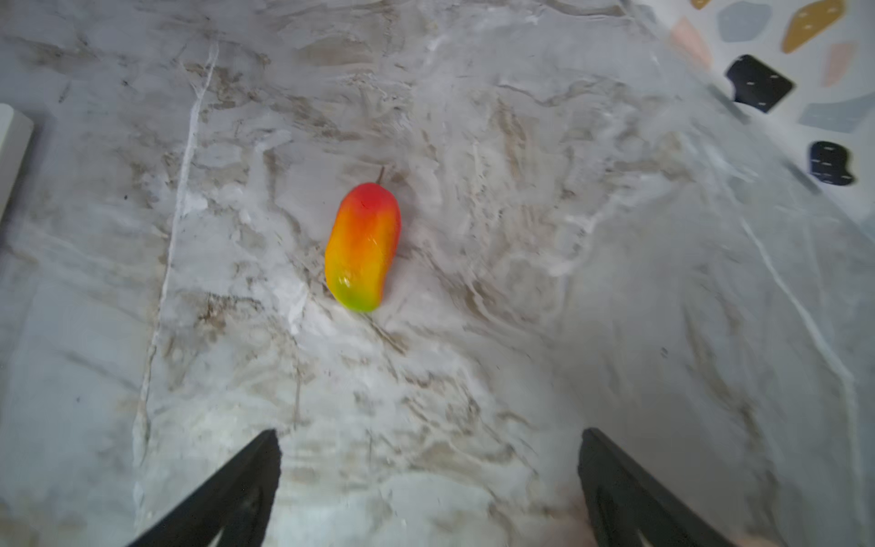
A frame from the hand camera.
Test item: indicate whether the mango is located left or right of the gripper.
left
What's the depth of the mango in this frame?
18.9 centimetres
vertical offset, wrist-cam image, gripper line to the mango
1.4 centimetres up
